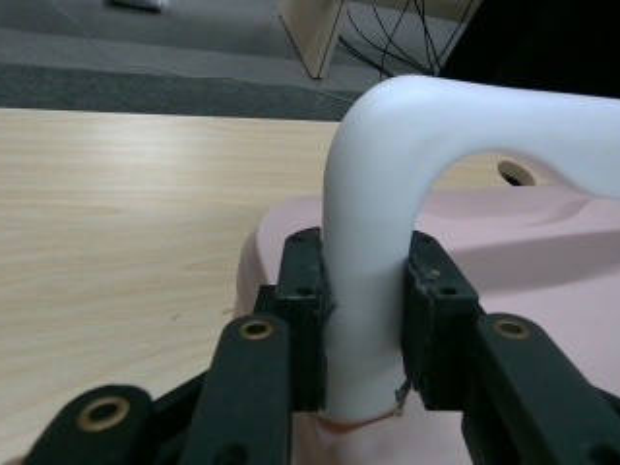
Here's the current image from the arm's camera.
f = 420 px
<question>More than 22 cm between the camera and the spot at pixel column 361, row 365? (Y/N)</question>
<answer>N.</answer>
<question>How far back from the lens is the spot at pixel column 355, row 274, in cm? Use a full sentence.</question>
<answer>The spot at pixel column 355, row 274 sits 8.9 cm from the camera.</answer>
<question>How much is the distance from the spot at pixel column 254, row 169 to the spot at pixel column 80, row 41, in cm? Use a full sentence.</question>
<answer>The real-world distance between the spot at pixel column 254, row 169 and the spot at pixel column 80, row 41 is approximately 143.3 cm.</answer>
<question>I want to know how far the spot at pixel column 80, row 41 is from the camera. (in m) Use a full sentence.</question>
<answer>The depth of the spot at pixel column 80, row 41 is 1.451 m.</answer>
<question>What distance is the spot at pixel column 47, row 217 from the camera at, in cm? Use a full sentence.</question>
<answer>In camera coordinates, the spot at pixel column 47, row 217 has a depth of 28.7 cm.</answer>
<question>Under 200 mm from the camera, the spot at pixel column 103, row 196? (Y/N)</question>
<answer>N.</answer>
